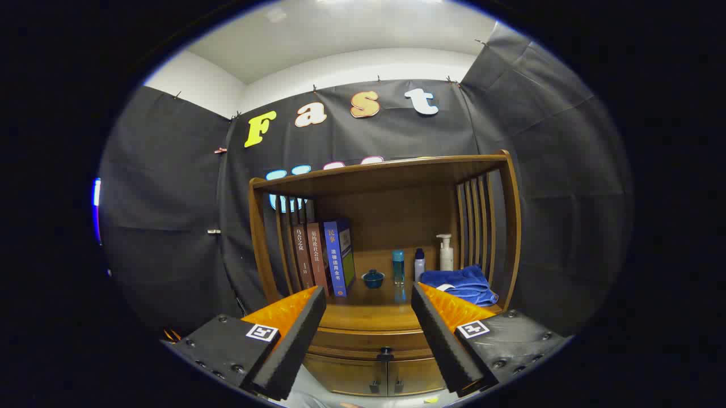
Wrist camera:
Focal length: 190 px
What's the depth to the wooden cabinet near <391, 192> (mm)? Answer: Roughly 666 mm.
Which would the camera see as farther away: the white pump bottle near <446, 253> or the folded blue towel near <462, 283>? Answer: The white pump bottle.
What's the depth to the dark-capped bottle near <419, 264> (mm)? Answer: Roughly 540 mm.
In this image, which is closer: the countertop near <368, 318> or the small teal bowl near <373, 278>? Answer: The countertop.
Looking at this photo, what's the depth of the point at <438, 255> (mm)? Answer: Roughly 626 mm.
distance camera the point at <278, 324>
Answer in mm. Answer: Roughly 72 mm.
